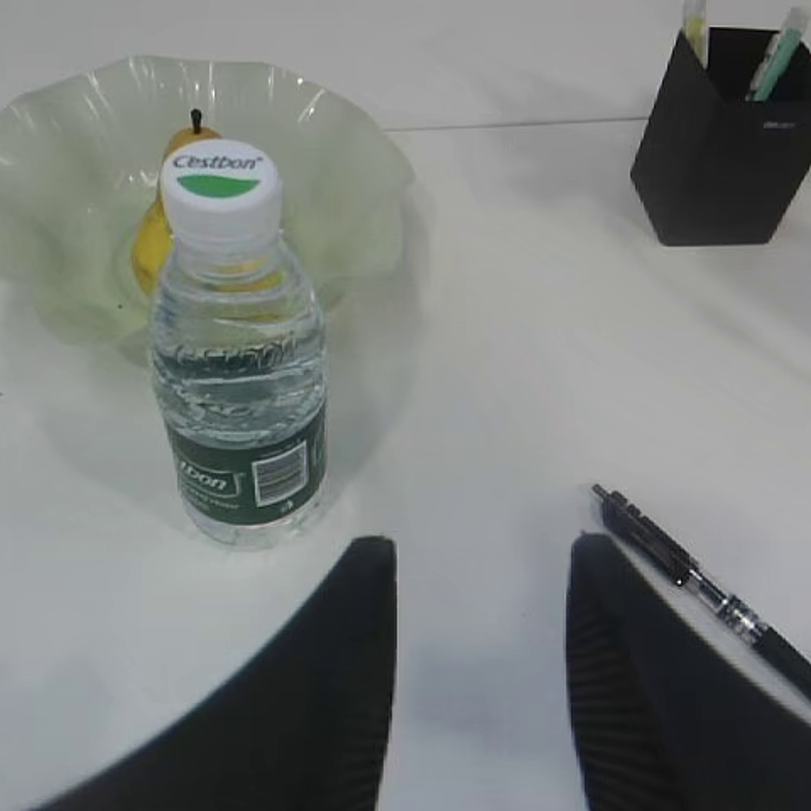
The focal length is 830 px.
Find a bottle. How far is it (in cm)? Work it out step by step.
Position in the image: (239, 355)
Edge pixels: (151, 342), (325, 342)
Size in pixels = 325 - 151 = 174 px
Actual size ~ 5.4 cm
Distance from the camera = focal length * actual size / size in pixels = 830 * 5.4 / 174 = 25.8 cm
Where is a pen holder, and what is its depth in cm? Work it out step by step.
Position in the image: (723, 161)
Edge pixels: (652, 114), (807, 168)
Size in pixels = sqrt((807 - 652)**2 + (168 - 114)**2) = 164 px
Actual size ~ 9.5 cm
Distance from the camera = focal length * actual size / size in pixels = 830 * 9.5 / 164 = 48.1 cm
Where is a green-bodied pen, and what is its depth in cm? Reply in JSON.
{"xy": [783, 43], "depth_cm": 47.8}
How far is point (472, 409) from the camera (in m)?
0.414
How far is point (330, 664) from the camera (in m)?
0.084
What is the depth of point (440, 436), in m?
0.400
